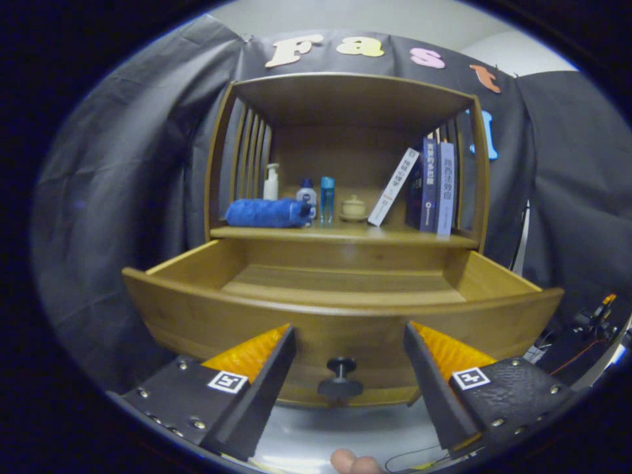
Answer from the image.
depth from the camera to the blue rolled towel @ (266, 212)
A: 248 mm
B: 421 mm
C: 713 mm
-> B
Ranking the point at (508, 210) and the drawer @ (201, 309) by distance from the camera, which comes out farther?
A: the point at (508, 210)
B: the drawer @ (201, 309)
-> A
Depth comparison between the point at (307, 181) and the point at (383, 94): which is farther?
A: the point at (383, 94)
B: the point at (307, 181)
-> B
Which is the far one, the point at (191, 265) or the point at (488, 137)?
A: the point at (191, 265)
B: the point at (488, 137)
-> B
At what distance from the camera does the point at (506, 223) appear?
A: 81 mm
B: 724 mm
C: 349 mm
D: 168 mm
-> B
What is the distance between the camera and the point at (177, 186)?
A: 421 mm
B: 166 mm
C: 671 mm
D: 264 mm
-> C
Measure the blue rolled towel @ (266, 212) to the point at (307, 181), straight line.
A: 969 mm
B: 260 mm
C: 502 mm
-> B
